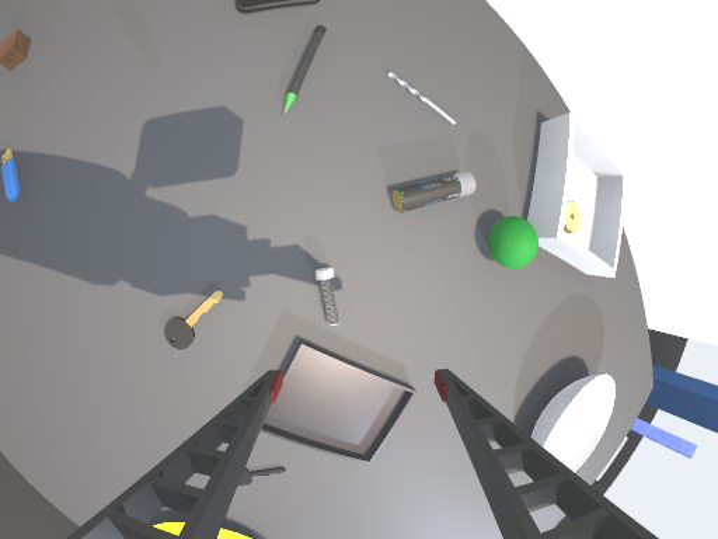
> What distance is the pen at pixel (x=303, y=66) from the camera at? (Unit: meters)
0.182 m.
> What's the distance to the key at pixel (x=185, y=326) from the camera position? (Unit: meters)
0.181 m.
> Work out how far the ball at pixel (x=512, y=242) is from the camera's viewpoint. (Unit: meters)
0.206 m.
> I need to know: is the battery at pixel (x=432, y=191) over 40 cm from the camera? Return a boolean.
False
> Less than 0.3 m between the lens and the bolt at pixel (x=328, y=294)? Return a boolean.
True
